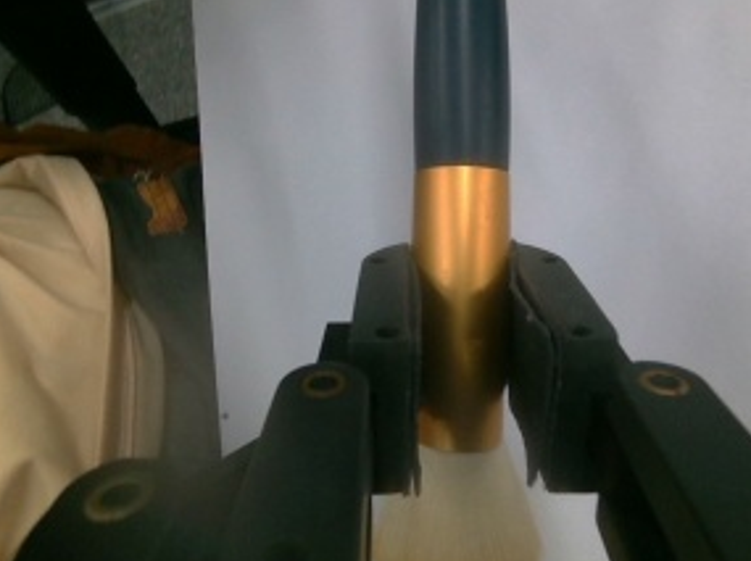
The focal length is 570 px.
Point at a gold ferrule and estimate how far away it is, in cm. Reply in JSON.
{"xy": [459, 217], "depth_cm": 8.2}
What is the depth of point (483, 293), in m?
0.082
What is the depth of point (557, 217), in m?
0.186
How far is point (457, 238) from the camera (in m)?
0.082
